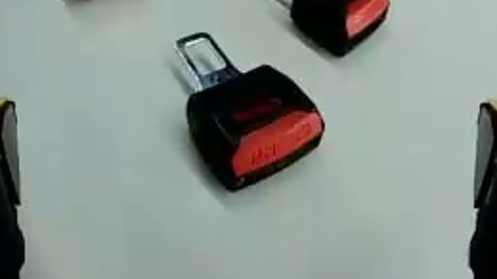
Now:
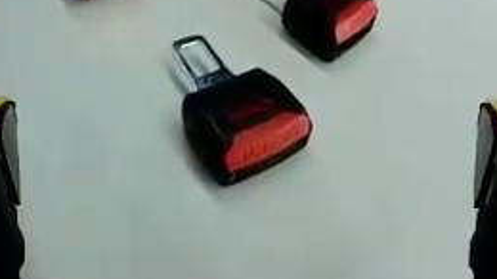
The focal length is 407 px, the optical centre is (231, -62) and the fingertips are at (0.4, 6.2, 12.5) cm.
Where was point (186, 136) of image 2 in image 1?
[191, 138]
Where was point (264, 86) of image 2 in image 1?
[273, 84]
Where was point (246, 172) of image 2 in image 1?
[255, 175]
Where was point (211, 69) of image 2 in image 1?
[217, 67]
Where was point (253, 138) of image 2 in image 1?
[262, 139]
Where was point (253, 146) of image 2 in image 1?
[261, 147]
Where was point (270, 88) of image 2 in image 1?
[279, 86]
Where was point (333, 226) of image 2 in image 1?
[346, 226]
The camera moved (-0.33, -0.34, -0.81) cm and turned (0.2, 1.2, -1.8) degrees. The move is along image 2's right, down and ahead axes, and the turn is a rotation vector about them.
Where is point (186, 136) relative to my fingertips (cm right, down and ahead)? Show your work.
In image 1: (191, 138)
Lens distortion: noticeable, but triangulation still works here
With the camera's turn undone = (191, 138) rotated by (-0.2, -1.2, 1.8) degrees = (176, 139)
Parallax in x = 176 - 186 = -10 px
Pixels from centre = 176 - 231 = -55 px
Depth = (focal length · move right - pixels from centre · move ahead) / parallax = (407 · (-0.33) - (-55) · (-0.81)) / (-10) = (-134.31 - 44.55) / (-10) = -178.86 / (-10) = 17.9 cm
Right of the camera ≈ -2.2 cm
Down from the camera ≈ 9.5 cm
Offset = (right, down, depth) - fingertips = (-2.2, 9.5, 17.9) - (0.4, 6.2, 12.5) = (-2.6, 3.3, 5.4) cm
Between the fingers? no
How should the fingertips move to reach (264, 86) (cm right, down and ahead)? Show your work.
In image 1: (273, 84)
Lens distortion: small
With the camera's turn undone = (273, 84) rotated by (-0.2, -1.2, 1.8) degrees = (260, 86)
Parallax in x = 260 - 264 = -4 px, too small to triangulate
Estimated depth ≈ 18.9 cm
Right of the camera ≈ 1.6 cm
Down from the camera ≈ 7.2 cm
Offset = (right, down, depth) - fingertips = (1.6, 7.2, 18.9) - (0.4, 6.2, 12.5) = (1.2, 1.0, 6.4) cm
Between the fingers? no
